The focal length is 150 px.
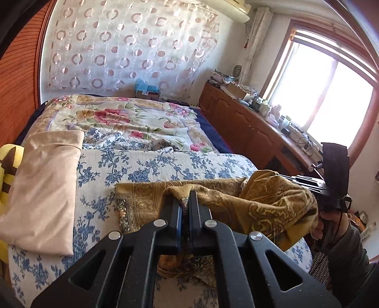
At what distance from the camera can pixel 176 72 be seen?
5.855 ft

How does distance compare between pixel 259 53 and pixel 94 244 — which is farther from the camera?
pixel 259 53

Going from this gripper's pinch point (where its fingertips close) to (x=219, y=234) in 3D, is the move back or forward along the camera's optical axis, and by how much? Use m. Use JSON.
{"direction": "back", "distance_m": 0.065}

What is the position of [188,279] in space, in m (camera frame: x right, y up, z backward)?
(0.004, -0.184, -0.167)

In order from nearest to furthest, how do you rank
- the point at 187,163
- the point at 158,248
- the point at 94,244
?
the point at 158,248 → the point at 94,244 → the point at 187,163

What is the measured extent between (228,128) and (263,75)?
1.008m

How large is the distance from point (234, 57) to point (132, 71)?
1.602 metres

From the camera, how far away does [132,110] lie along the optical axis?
3.504 ft

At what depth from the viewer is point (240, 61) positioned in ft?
6.068

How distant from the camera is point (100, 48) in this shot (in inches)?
44.15

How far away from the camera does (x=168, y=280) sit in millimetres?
157

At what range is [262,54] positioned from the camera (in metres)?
1.542

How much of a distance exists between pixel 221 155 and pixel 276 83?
6.099ft

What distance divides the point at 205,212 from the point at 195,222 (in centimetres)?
1.1

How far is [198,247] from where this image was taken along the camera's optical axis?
0.064 metres

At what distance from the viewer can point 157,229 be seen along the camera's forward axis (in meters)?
0.070

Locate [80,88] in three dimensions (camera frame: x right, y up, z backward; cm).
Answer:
(-135.3, 90.8, -133.6)

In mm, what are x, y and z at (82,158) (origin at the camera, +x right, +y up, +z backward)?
(-230, 2, -267)

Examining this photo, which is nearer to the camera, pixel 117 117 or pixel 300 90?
pixel 117 117

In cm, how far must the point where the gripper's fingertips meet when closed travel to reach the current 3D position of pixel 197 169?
24.4

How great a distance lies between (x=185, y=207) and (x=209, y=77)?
92.96 inches

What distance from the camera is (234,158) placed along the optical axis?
1.563 ft

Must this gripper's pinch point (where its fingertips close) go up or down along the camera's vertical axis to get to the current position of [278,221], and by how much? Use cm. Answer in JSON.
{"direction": "down", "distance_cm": 2.5}

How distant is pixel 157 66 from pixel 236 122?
1.265 meters

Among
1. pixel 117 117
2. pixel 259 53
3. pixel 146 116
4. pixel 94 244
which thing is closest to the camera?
pixel 94 244

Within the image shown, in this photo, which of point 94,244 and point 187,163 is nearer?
point 94,244

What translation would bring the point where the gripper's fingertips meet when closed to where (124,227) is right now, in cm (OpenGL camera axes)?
(-9.3, -6.9, -6.1)
